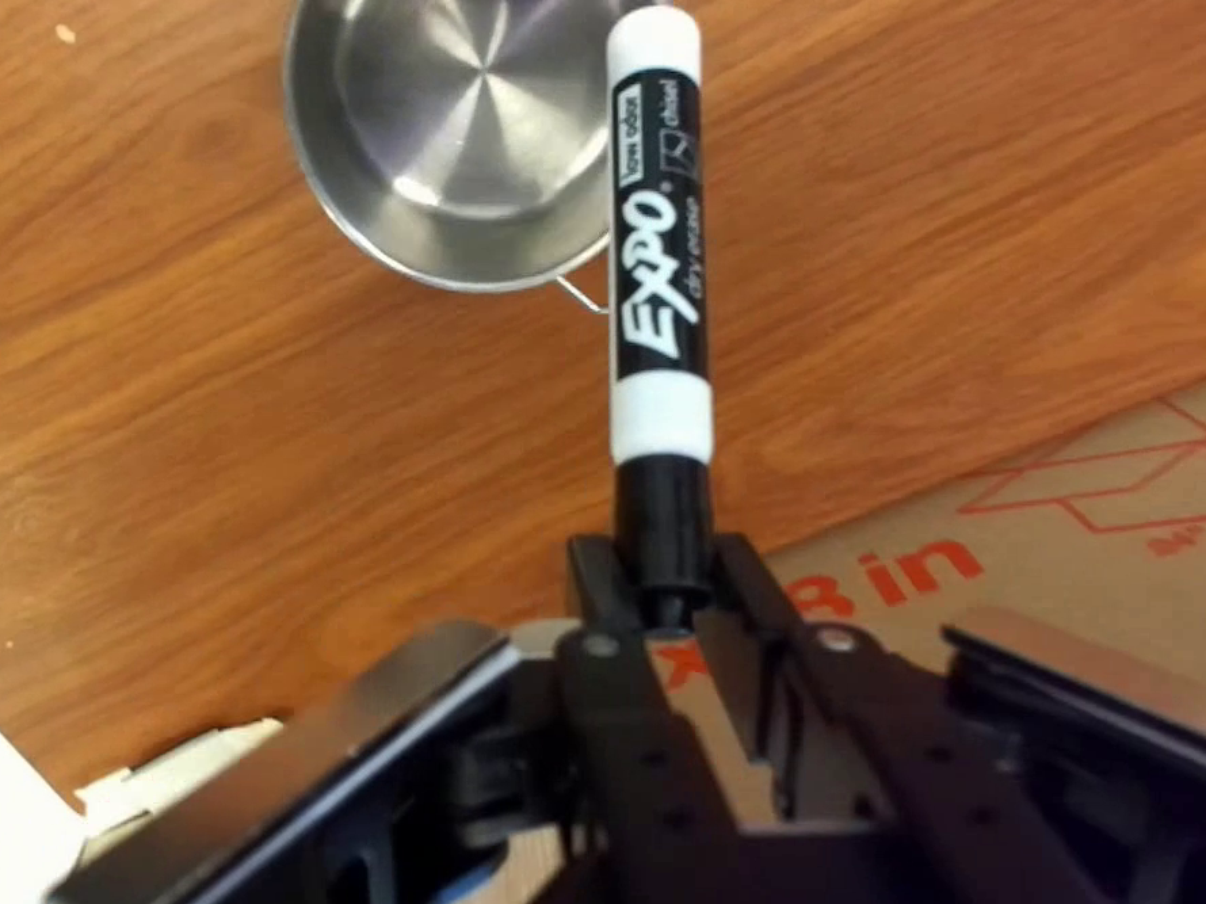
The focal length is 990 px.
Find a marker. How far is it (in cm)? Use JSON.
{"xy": [659, 381], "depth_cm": 16.5}
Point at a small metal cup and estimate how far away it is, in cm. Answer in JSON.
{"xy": [442, 90], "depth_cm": 30.6}
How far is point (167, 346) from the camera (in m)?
0.347
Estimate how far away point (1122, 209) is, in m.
0.327
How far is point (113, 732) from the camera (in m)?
0.427
